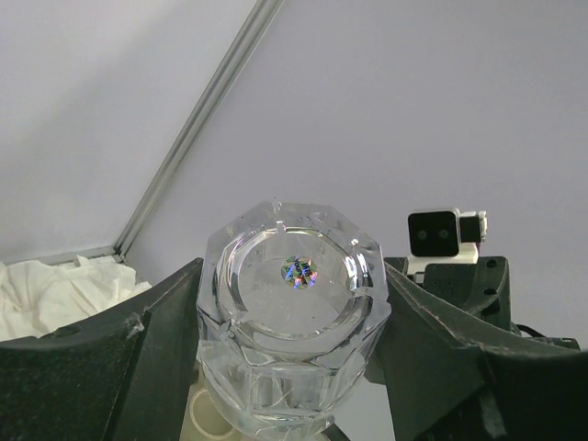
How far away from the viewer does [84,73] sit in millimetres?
546

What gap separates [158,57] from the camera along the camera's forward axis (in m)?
0.62

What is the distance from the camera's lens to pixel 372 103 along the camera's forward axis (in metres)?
0.63

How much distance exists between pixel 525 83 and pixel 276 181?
1.484ft

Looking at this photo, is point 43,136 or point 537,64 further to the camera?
point 43,136

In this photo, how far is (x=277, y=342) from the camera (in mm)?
104

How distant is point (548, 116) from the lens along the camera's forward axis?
52.0 cm

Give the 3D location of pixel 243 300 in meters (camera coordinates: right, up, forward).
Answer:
(-0.017, -0.024, 0.112)

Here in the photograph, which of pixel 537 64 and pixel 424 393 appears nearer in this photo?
pixel 424 393

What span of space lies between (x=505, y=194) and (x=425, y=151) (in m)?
0.14

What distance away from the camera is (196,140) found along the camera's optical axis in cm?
80.7

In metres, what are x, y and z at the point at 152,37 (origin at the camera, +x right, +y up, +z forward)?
(-0.238, 0.311, 0.583)

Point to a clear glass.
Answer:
(292,276)

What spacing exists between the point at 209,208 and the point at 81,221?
10.89 inches

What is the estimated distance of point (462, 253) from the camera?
306 millimetres

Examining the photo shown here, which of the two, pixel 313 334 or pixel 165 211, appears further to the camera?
pixel 165 211

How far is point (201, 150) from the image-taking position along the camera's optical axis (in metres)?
0.80

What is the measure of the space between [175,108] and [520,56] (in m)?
0.62
